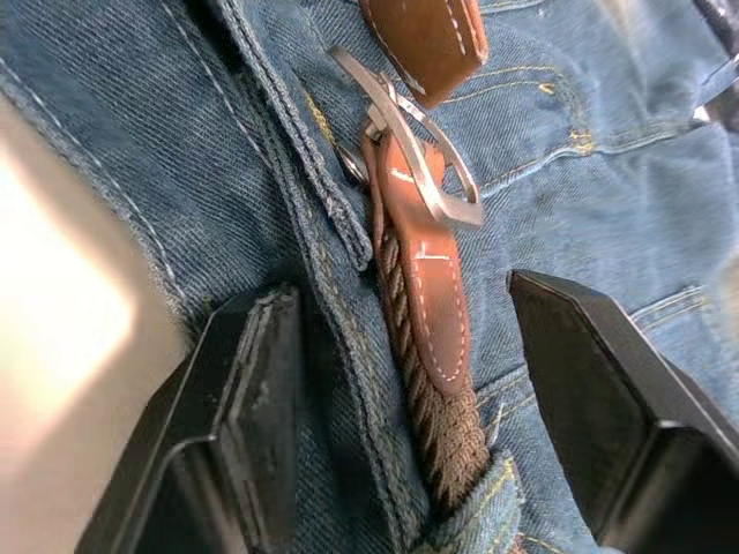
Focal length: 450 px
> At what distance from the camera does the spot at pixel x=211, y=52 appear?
9.1 centimeters.
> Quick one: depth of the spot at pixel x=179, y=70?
8.8 centimeters.
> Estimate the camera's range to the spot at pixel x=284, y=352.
8.1 centimeters.
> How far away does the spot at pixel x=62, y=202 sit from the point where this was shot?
8.8 centimeters.
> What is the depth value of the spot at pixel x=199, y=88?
8.9 centimeters.
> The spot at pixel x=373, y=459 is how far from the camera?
8.5 centimeters.
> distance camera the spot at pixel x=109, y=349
8.7 centimeters.
